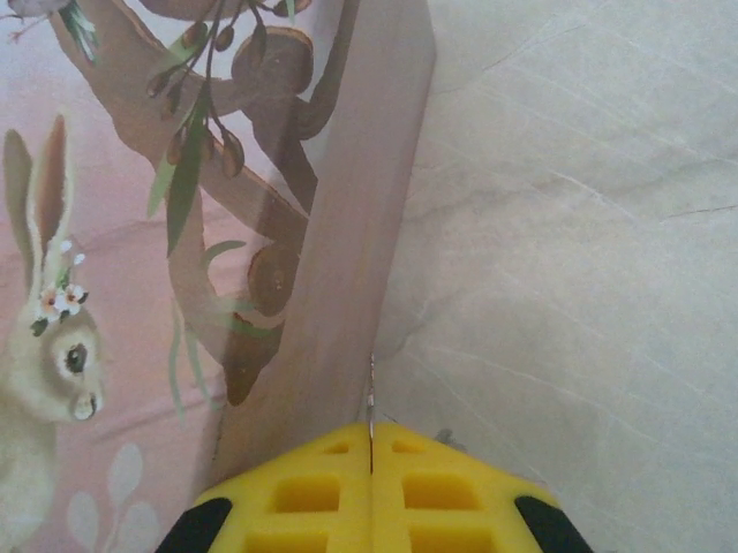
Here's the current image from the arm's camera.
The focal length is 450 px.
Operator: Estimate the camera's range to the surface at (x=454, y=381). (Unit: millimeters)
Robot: 139 mm.
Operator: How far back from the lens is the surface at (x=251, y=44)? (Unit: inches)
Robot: 2.9 in.
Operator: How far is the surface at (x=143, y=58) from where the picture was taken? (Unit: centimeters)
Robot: 7.6 cm.
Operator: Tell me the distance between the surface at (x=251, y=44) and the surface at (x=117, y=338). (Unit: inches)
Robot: 2.0 in.
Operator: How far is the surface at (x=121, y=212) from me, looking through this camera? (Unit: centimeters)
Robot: 7.4 cm.
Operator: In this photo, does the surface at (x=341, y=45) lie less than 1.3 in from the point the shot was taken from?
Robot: Nope.
